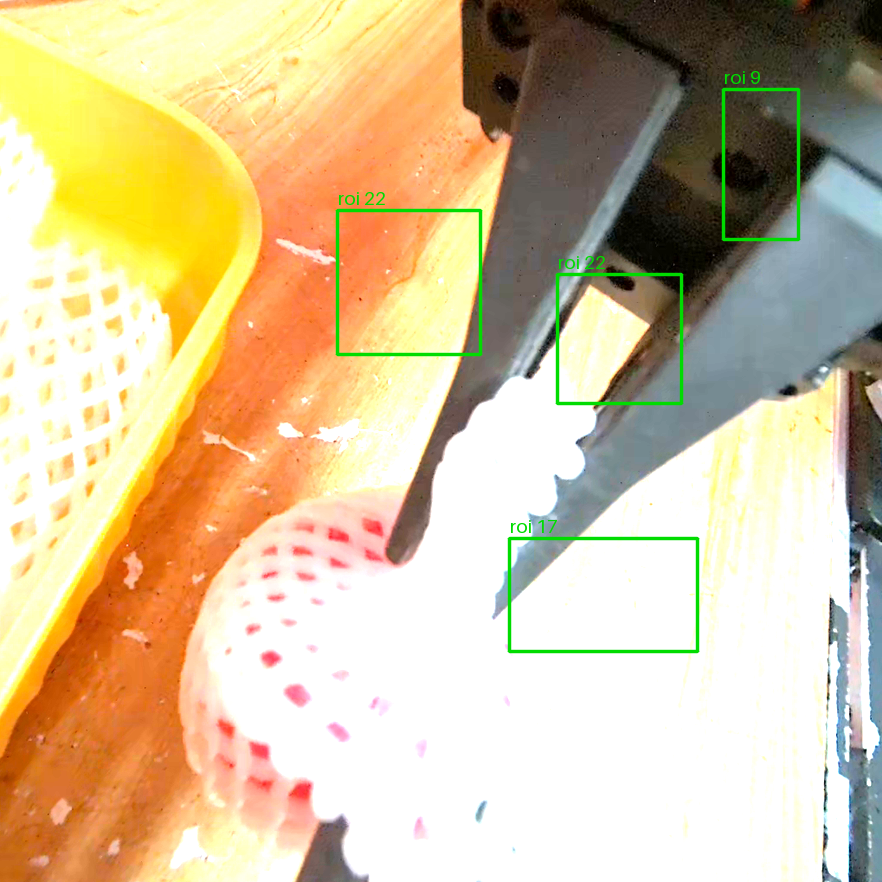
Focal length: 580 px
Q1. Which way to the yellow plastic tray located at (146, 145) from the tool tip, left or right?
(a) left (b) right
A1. (a) left

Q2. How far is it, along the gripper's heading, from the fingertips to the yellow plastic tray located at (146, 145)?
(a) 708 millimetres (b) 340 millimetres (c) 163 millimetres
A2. (c) 163 millimetres

